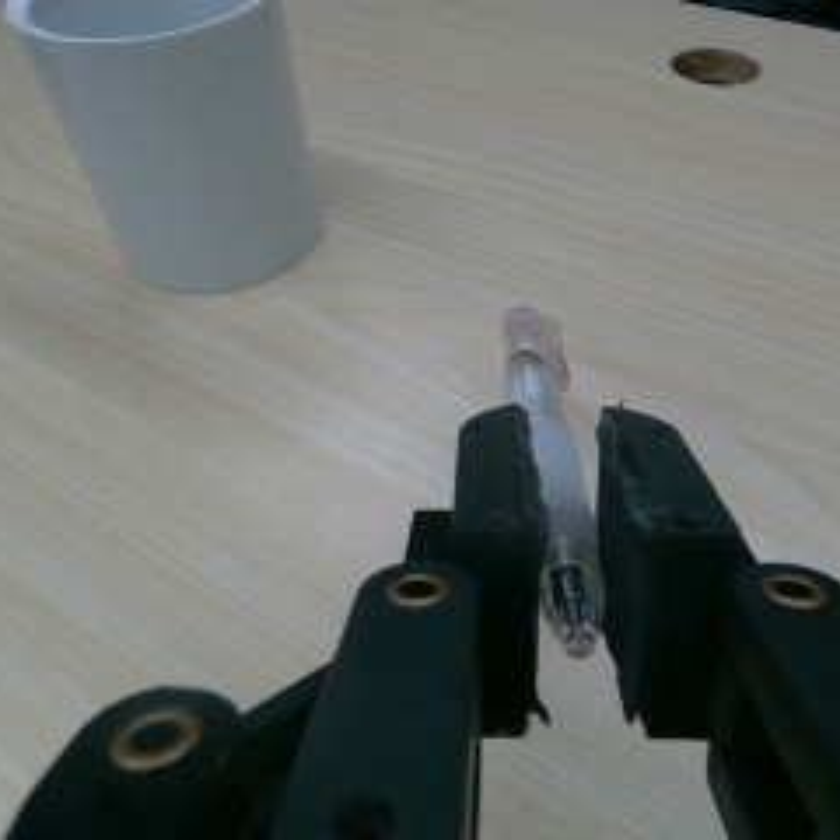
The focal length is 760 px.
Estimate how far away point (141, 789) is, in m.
0.052
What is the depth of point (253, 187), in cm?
27.0
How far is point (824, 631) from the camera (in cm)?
6.4
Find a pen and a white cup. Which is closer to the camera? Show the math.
Pen: pixel (572, 586), depth ≈ 8.7 cm
White cup: pixel (166, 71), depth ≈ 23.0 cm
Compare the depths: 8.7 < 23.0
Answer: pen
